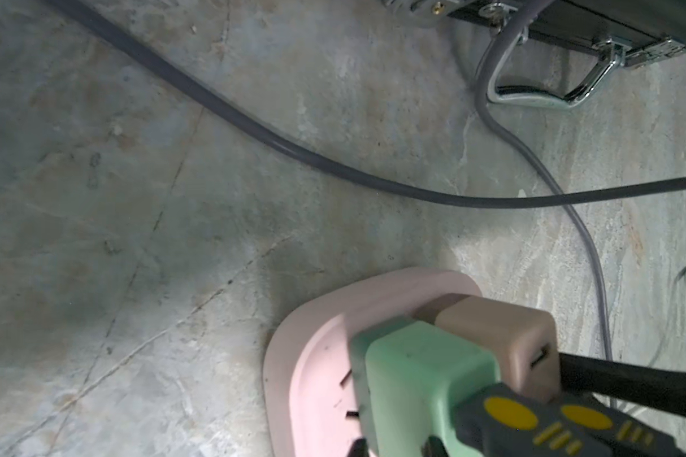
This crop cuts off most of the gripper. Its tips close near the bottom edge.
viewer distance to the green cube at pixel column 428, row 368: 0.108m
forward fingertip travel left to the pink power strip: 0.025m
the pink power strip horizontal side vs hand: left
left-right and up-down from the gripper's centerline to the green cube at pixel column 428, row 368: right: 0.009m; up: 0.008m
